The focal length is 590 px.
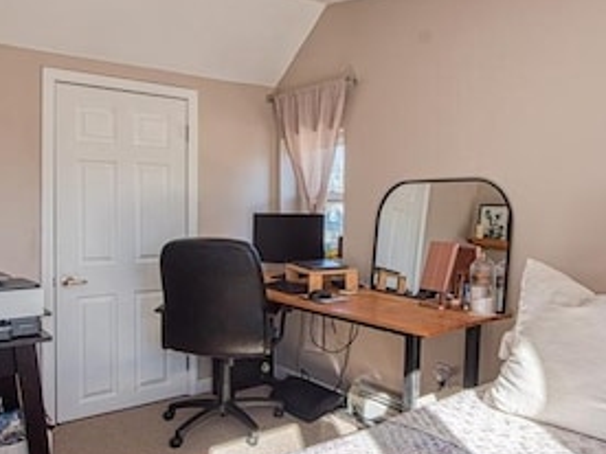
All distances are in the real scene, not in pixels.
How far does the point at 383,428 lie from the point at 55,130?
2564 mm

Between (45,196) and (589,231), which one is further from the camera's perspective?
(45,196)

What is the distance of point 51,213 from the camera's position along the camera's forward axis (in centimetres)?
342

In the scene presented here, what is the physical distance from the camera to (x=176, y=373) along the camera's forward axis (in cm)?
393

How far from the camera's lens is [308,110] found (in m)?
3.75

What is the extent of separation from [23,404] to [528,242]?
2.20 m

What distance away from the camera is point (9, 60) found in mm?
3266

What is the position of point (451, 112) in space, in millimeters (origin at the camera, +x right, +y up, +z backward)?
(774, 589, -2954)

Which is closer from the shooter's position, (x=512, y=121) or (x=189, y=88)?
(x=512, y=121)

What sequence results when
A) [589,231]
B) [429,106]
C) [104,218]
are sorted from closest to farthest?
[589,231]
[429,106]
[104,218]

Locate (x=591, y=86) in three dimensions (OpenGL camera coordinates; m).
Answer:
(1.23, 0.60, -2.37)

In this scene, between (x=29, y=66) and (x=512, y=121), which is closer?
(x=512, y=121)

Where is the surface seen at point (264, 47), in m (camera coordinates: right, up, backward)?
(-0.22, 1.16, -3.82)

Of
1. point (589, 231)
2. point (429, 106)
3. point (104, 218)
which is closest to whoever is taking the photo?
point (589, 231)

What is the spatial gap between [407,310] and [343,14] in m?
1.85

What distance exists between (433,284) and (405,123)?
35.1 inches

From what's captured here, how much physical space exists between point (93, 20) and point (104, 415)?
2232 mm

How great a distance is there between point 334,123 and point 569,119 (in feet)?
4.88

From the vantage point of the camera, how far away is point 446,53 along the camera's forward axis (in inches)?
116

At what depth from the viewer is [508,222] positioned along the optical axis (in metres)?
2.70

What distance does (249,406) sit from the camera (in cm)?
361

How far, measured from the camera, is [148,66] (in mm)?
3676

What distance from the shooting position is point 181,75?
3.81 meters
